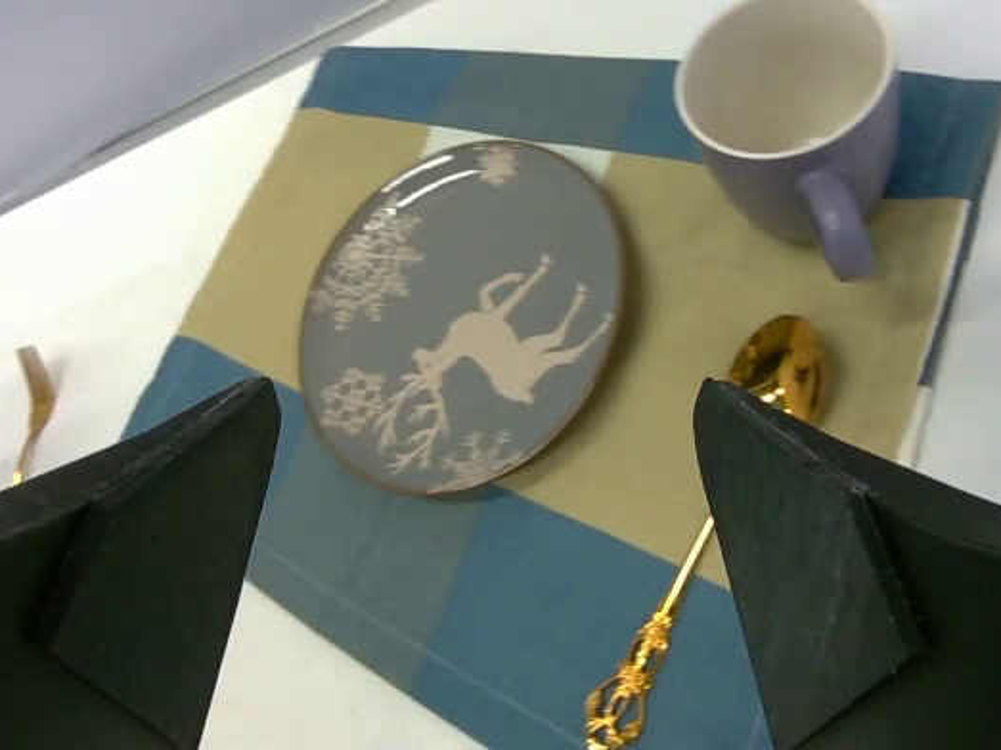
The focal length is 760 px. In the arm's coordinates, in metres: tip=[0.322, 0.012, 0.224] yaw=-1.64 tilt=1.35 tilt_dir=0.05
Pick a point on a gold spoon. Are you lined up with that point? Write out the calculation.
Gold spoon: pixel (776, 370)
Spot straight below the gripper: (727, 540)
Error right in the picture ≈ 0.035 m
Error up in the picture ≈ 0.064 m
Picture right, in the arm's axes = (cos(yaw), sin(yaw)) = (cos(-1.64), sin(-1.64)) = (-0.069, -0.998)
Picture up, in the arm's axes = (-sin(yaw), cos(yaw)) = (0.998, -0.069)
Move = error right × picture right + error up × picture up = 0.035 × (-0.069, -0.998) + 0.064 × (0.998, -0.069) = (0.061, -0.039) m
Target = tip + move = (0.322, 0.012) + (0.061, -0.039) = (0.383, -0.027) m
Distance to move = √(0.061² + (-0.039)²) = 0.072 m
Lined up (within 0.02 m)? 0.072 ≥ 0.02, so no
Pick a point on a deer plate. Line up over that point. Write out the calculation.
Deer plate: pixel (460, 320)
Spot straight below the gripper: (727, 540)
Error right in the picture ≈ -0.132 m
Error up in the picture ≈ 0.130 m
Picture right, in the arm's axes = (cos(yaw), sin(yaw)) = (cos(-1.64), sin(-1.64)) = (-0.069, -0.998)
Picture up, in the arm's axes = (-sin(yaw), cos(yaw)) = (0.998, -0.069)
Move = error right × picture right + error up × picture up = -0.132 × (-0.069, -0.998) + 0.130 × (0.998, -0.069) = (0.139, 0.123) m
Target = tip + move = (0.322, 0.012) + (0.139, 0.123) = (0.461, 0.135) m
Distance to move = √(0.139² + 0.123²) = 0.186 m
Lined up to begin with (within 0.02 m)? 0.186 ≥ 0.02, so no
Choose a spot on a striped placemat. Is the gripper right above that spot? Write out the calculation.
Striped placemat: pixel (452, 599)
Spot straight below the gripper: (727, 540)
Error right in the picture ≈ -0.138 m
Error up in the picture ≈ -0.020 m
Picture right, in the arm's axes = (cos(yaw), sin(yaw)) = (cos(-1.64), sin(-1.64)) = (-0.069, -0.998)
Picture up, in the arm's axes = (-sin(yaw), cos(yaw)) = (0.998, -0.069)
Move = error right × picture right + error up × picture up = -0.138 × (-0.069, -0.998) + (-0.020) × (0.998, -0.069) = (-0.010, 0.139) m
Target = tip + move = (0.322, 0.012) + (-0.010, 0.139) = (0.312, 0.151) m
Distance to move = √((-0.010)² + 0.139²) = 0.139 m
Lined up (within 0.02 m)? 0.139 ≥ 0.02, so no
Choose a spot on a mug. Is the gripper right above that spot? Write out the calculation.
Mug: pixel (793, 90)
Spot straight below the gripper: (727, 540)
Error right in the picture ≈ 0.066 m
Error up in the picture ≈ 0.179 m
Picture right, in the arm's axes = (cos(yaw), sin(yaw)) = (cos(-1.64), sin(-1.64)) = (-0.069, -0.998)
Picture up, in the arm's axes = (-sin(yaw), cos(yaw)) = (0.998, -0.069)
Move = error right × picture right + error up × picture up = 0.066 × (-0.069, -0.998) + 0.179 × (0.998, -0.069) = (0.174, -0.078) m
Target = tip + move = (0.322, 0.012) + (0.174, -0.078) = (0.496, -0.066) m
Distance to move = √(0.174² + (-0.078)²) = 0.191 m
Lined up (within 0.02 m)? 0.191 ≥ 0.02, so no
